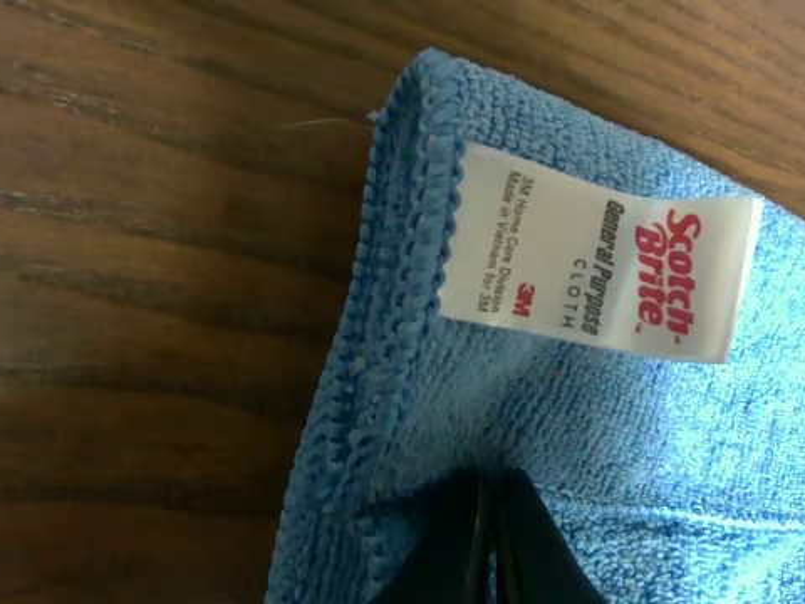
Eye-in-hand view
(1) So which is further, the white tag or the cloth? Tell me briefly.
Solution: Farther: the cloth
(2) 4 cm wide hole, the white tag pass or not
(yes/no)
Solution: Yes.
